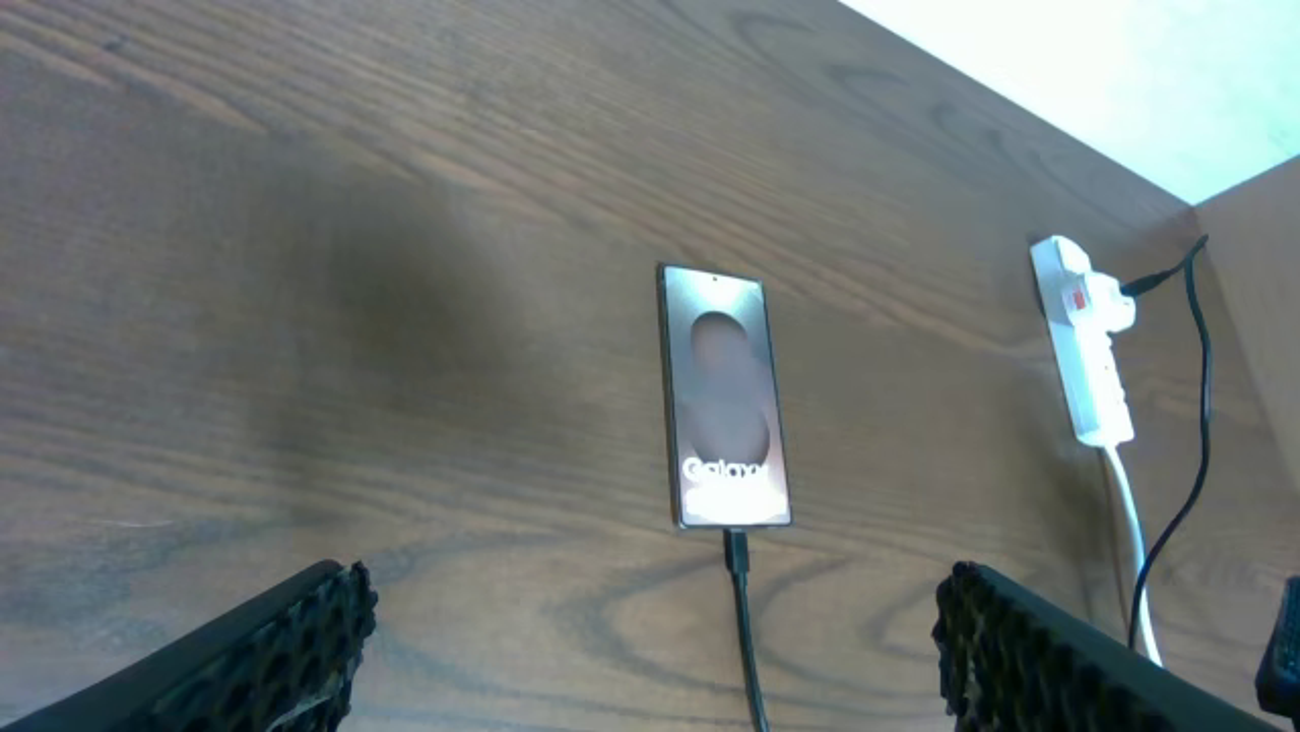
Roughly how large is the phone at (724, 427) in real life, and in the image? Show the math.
Actual span: about 15.9 cm
Edge pixels: (711, 273), (733, 528)
Span in the image = sqrt((733 - 711)^2 + (528 - 273)^2) = 256 px
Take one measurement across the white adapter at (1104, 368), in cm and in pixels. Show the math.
Actual span: about 19.5 cm
Edge pixels: (1073, 243), (1123, 443)
Span in the image = sqrt((1123 - 1073)^2 + (443 - 243)^2) = 206 px
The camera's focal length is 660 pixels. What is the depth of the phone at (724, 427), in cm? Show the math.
Distance = focal length * actual span / span in the image = 660 * 15.9 / 256 = 41.0 cm
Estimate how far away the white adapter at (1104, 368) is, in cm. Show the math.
Distance = focal length * actual span / span in the image = 660 * 19.5 / 206 = 62.5 cm
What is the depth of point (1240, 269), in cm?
86.9
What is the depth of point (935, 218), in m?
0.590
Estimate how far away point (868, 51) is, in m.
0.626
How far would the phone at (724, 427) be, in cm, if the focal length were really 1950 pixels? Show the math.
Distance = focal length * actual span / span in the image = 1950 * 15.9 / 256 = 121.1 cm
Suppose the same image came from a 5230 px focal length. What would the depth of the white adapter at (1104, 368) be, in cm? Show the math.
Distance = focal length * actual span / span in the image = 5230 * 19.5 / 206 = 495.1 cm
